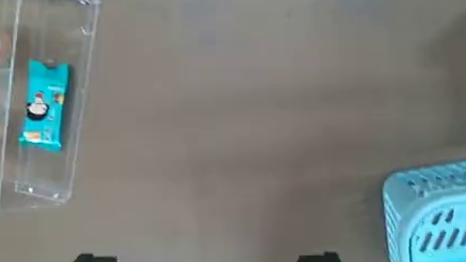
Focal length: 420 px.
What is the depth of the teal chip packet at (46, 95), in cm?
60.2
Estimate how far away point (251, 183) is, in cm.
65.3
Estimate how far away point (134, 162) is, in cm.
64.8
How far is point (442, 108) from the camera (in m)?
0.620
